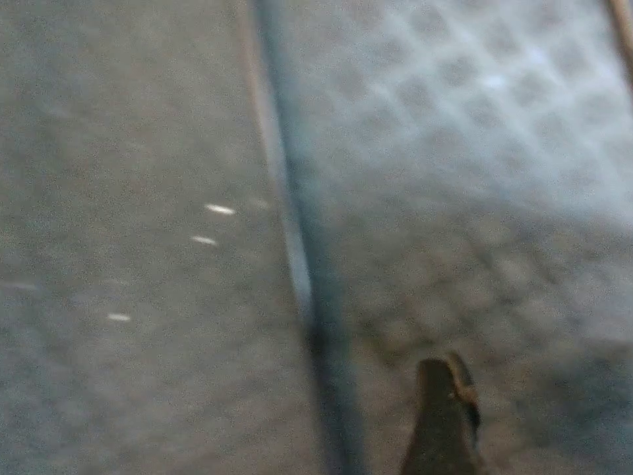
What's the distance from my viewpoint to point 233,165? about 14.9 centimeters
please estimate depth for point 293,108 about 14.2 centimeters
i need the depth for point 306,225 about 14.7 centimeters
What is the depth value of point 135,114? about 15.2 centimeters
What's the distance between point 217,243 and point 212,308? about 1.7 centimeters
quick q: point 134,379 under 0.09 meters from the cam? no
